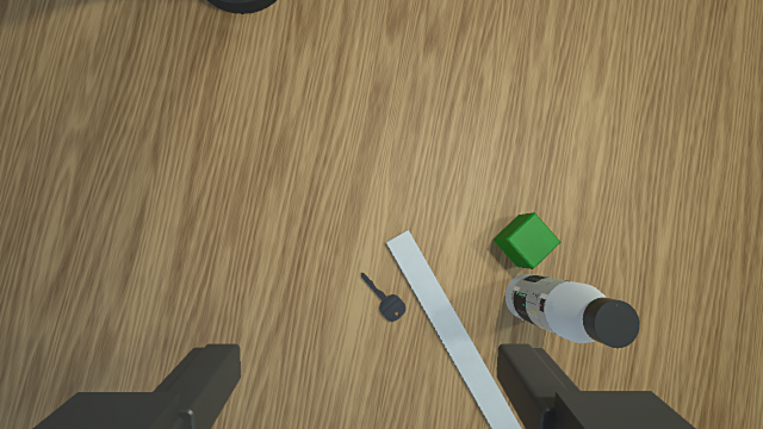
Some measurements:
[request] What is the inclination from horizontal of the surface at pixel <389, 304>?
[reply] 1°
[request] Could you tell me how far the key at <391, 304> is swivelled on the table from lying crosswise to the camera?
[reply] 49°
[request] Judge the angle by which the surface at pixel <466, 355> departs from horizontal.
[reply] 0°
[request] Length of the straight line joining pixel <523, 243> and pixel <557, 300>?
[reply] 6.7 cm
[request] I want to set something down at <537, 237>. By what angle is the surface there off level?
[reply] 0°
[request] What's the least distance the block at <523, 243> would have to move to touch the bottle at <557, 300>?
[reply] 0.8 cm
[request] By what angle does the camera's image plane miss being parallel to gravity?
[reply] 84°
